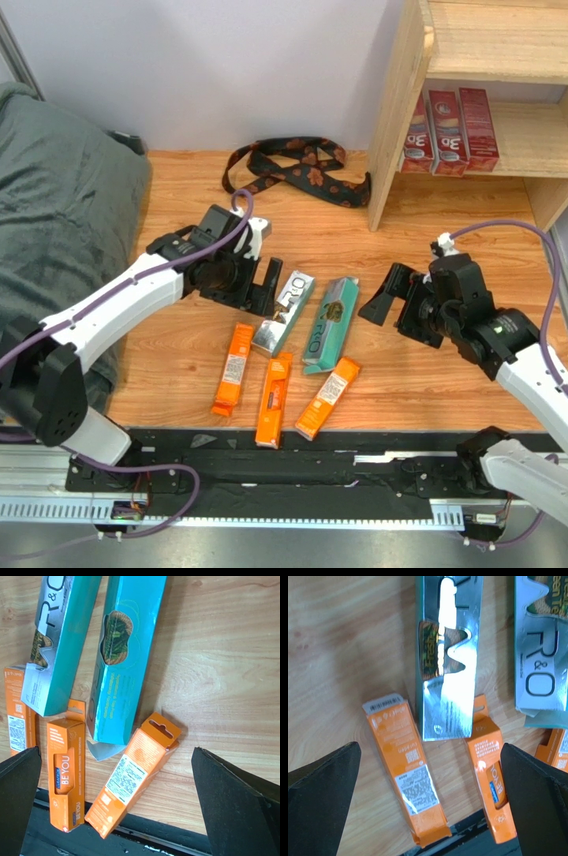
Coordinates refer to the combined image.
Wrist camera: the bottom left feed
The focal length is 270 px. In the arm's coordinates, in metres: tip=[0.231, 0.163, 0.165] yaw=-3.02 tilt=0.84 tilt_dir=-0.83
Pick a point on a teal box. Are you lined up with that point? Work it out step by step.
Teal box: pixel (128, 654)
Spot straight below the gripper: (199, 710)
Offset right in the image ≈ -0.056 m
Offset up in the image ≈ 0.055 m
Image right, in the arm's axes = (cos(yaw), sin(yaw)) = (cos(-3.02), sin(-3.02)) = (-0.993, -0.121)
Image up, in the arm's axes = (-sin(yaw), cos(yaw)) = (0.121, -0.993)
Move = offset right · image right + offset up · image up = -0.056 · (-0.993, -0.121) + 0.055 · (0.121, -0.993) = (0.062, -0.048) m
Target = tip + move = (0.231, 0.163) + (0.062, -0.048) = (0.293, 0.115) m
Length of the move = √(0.062² + (-0.048)²) = 0.078 m
Lined up (within 0.02 m)? 0.078 ≥ 0.02, so no
